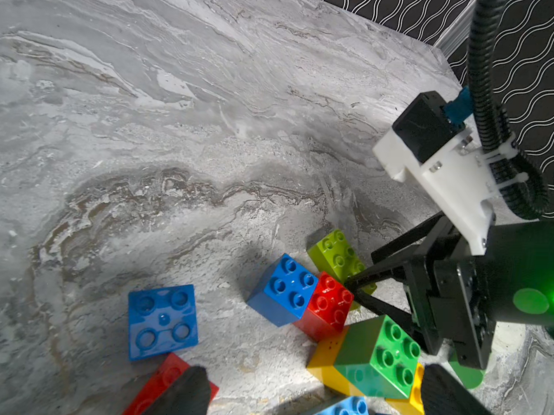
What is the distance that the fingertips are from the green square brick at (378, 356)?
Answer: 7.5 cm
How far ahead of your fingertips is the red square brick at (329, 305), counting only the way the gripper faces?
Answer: 9.2 cm
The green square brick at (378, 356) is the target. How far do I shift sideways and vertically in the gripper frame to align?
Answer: 3.5 cm right, 4.6 cm down
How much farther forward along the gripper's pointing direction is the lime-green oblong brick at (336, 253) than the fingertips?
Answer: 14.8 cm
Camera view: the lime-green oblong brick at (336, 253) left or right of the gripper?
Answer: Right
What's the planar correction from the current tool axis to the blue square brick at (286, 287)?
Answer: 2.1 cm left, 2.9 cm down
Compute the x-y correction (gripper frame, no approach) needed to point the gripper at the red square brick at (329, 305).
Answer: 0.8 cm right, 5.0 cm down
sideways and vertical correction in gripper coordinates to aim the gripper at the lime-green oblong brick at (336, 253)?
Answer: 1.7 cm right, 4.3 cm down
